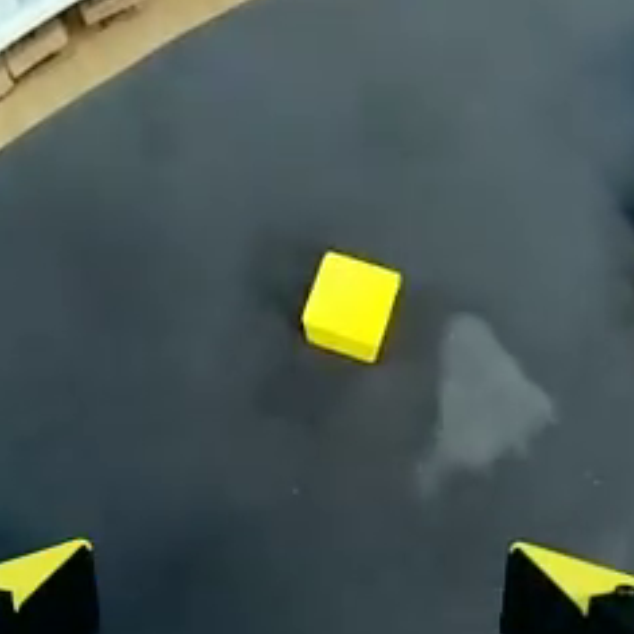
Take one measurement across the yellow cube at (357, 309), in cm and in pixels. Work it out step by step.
Physical span ~ 3.1 cm
Opposite edges: (309, 293), (388, 319)
Span in pixels = sqrt((388 - 309)**2 + (319 - 293)**2) = 83 px
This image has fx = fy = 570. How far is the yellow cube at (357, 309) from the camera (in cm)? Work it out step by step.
Distance from the camera = focal length * physical span / span in pixels = 570 * 3.1 / 83 = 21.3 cm
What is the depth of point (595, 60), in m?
0.269
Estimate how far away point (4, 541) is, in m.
0.224
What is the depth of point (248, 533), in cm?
21.9
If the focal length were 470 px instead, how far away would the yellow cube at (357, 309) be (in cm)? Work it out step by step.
Distance from the camera = focal length * physical span / span in pixels = 470 * 3.1 / 83 = 17.6 cm
